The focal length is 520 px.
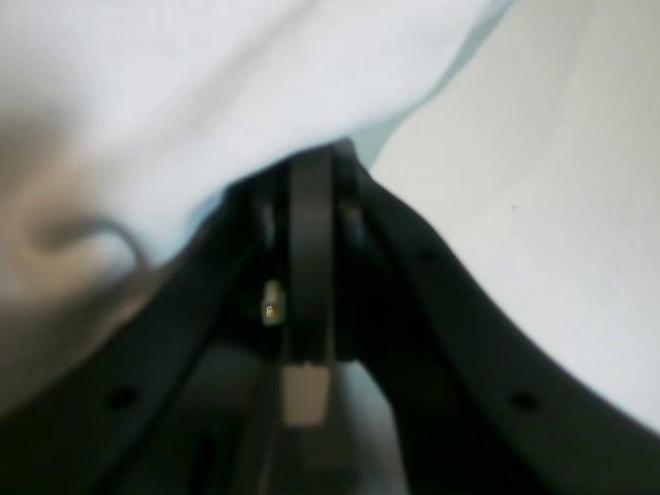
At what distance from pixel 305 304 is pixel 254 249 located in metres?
0.01

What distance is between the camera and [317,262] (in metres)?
0.09

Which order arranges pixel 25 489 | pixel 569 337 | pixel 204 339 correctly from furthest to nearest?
pixel 569 337 → pixel 204 339 → pixel 25 489

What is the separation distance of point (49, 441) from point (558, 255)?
127mm

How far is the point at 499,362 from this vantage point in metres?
0.06

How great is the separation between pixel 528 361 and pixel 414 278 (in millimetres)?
20

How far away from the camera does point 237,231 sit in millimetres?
91

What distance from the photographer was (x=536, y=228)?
0.14 m

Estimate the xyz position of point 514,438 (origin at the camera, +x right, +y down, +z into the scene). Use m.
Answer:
(0.019, 0.019, 0.054)

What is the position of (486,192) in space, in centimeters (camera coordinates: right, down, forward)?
(4.2, -1.5, 14.1)

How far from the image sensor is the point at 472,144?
0.466 feet

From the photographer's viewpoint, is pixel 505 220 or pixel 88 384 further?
pixel 505 220

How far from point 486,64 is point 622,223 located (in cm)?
5.8

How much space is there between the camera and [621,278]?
14.2 centimetres

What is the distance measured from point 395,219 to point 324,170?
0.02 meters

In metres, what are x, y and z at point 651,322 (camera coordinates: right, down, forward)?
(0.086, 0.020, 0.142)

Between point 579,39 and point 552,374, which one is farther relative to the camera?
point 579,39

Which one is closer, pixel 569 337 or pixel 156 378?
pixel 156 378

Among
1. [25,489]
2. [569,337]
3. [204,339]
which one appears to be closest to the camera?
[25,489]

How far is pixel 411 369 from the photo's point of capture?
0.252 ft

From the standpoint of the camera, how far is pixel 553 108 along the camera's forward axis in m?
0.14

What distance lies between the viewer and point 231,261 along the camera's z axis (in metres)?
0.08
